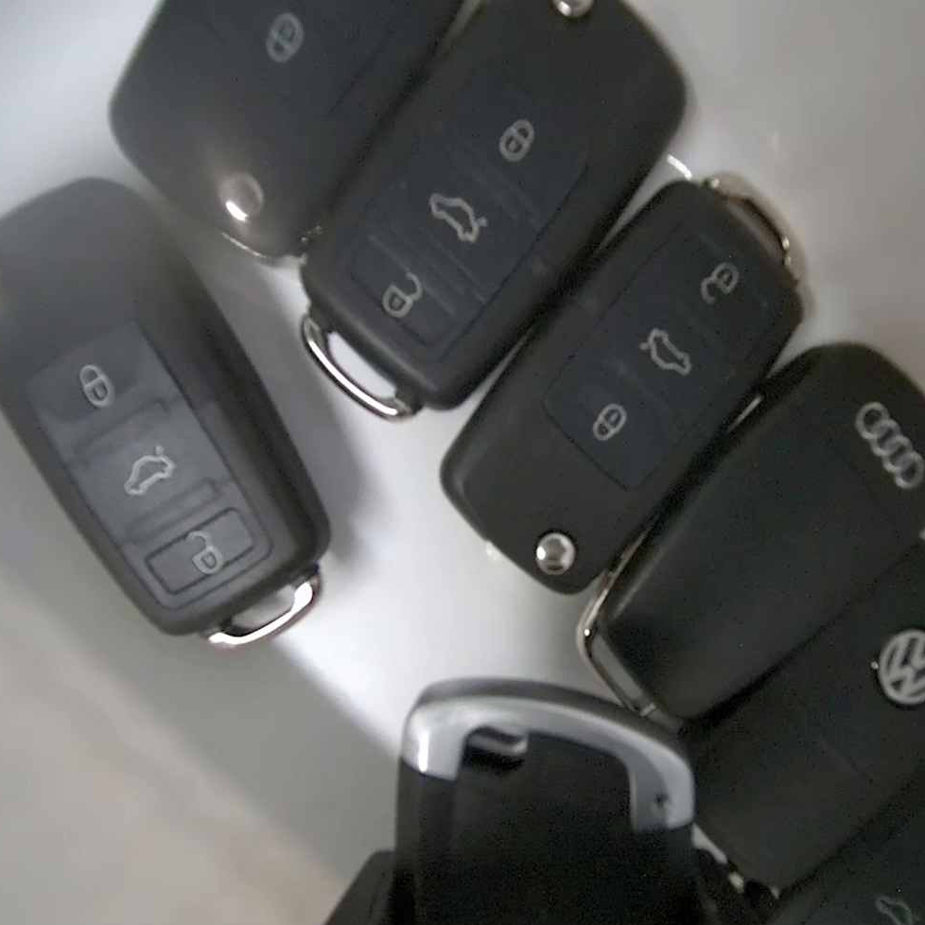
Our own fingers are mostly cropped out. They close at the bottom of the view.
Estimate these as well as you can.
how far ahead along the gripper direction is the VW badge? 0.027 m
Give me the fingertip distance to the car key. 0.021 m
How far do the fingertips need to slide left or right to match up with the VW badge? 0.065 m right
